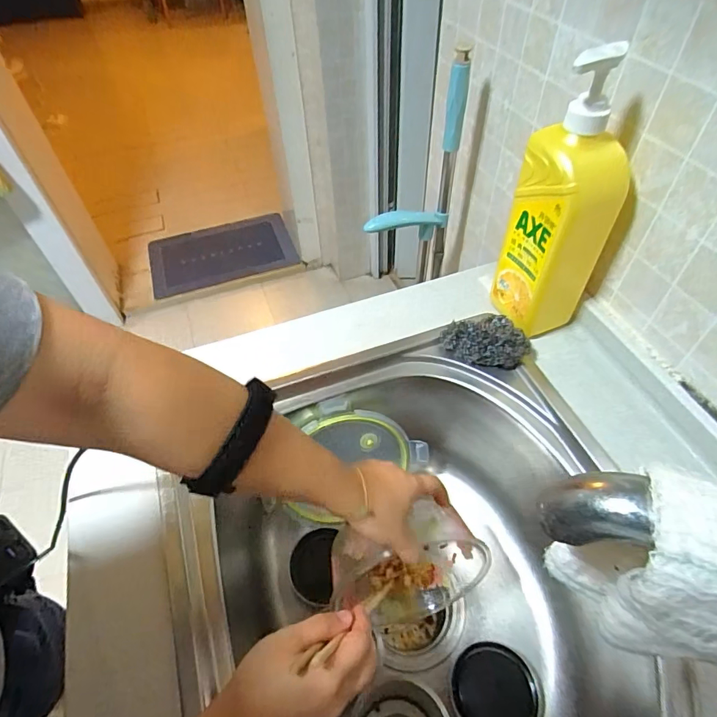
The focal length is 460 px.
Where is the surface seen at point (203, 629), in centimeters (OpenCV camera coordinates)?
(-12.6, 22.1, 37.3)

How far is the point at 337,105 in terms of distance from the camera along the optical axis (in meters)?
1.39

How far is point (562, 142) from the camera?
40.9cm

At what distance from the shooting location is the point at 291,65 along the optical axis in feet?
4.41

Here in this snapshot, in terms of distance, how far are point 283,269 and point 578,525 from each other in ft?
5.63

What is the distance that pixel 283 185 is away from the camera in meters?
2.11

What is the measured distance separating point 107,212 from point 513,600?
2.15 metres

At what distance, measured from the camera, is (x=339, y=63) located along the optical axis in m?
1.26

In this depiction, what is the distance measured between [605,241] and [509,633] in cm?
45.3

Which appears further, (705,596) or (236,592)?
(236,592)

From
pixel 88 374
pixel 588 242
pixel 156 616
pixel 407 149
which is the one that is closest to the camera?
pixel 88 374

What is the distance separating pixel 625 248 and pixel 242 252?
1.61m

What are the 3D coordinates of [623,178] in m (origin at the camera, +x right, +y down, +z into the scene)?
(0.247, -0.168, 0.428)

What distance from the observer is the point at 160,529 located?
422mm

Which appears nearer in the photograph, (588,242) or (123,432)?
(123,432)

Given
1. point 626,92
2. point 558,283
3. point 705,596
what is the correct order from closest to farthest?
1. point 705,596
2. point 626,92
3. point 558,283

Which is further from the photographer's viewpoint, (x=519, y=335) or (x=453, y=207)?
(x=453, y=207)

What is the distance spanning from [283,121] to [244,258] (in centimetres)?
56.1

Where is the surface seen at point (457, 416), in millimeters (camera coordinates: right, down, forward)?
(127, 74, 591)

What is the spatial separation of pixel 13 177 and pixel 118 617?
4.136 ft

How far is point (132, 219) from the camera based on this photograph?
202.7cm

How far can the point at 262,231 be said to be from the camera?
1.82m

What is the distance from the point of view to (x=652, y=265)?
45.0cm
